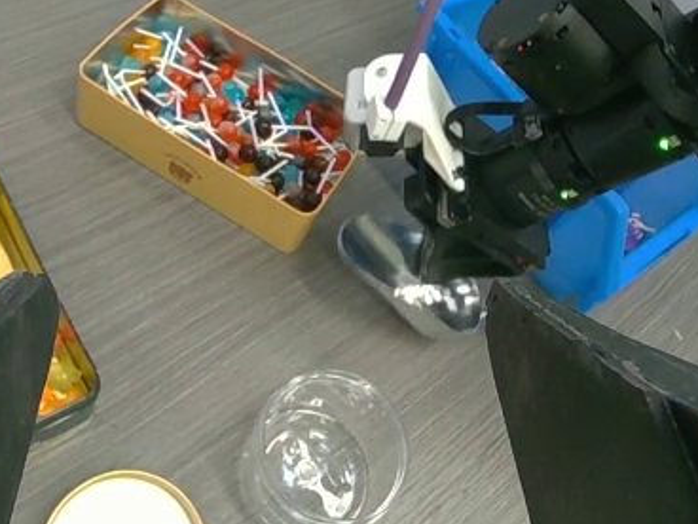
Operator: please estimate depth for point (4, 109)
Measure in metres. Answer in JSON.
Robot: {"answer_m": 0.499}
Operator: Less than 1 meter from the camera: is that where point (619, 234) is? Answer in JSON.
Robot: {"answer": true}
Operator: Who is nearer to the camera, point (46, 14) or point (190, 511)? Answer in JSON.
Robot: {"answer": "point (190, 511)"}
Operator: the depth at point (73, 247) in metres? Answer in JSON.
Robot: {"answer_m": 0.467}
Operator: How far away from the viewer does point (568, 171) sit in metres? Answer in JSON.
Robot: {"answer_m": 0.390}
Operator: Let me check the distance from point (619, 234) to point (190, 511). Measure in metres. Answer in JSON.
Robot: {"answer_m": 0.311}
Operator: Distance, point (46, 14) to point (568, 171) in metres? Answer in JSON.
Robot: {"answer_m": 0.412}
